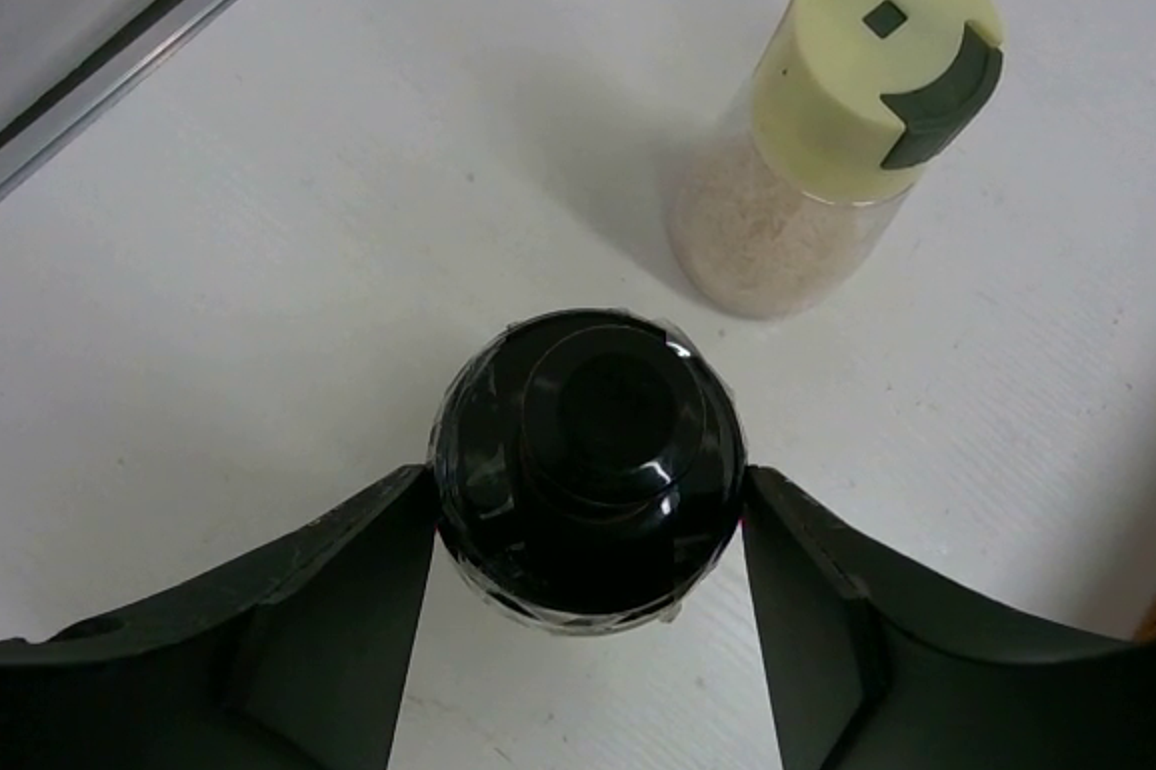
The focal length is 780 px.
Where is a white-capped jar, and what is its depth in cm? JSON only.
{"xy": [881, 59], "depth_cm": 16.1}
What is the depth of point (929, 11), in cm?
16.5
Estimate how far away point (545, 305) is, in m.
0.255
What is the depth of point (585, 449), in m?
0.114
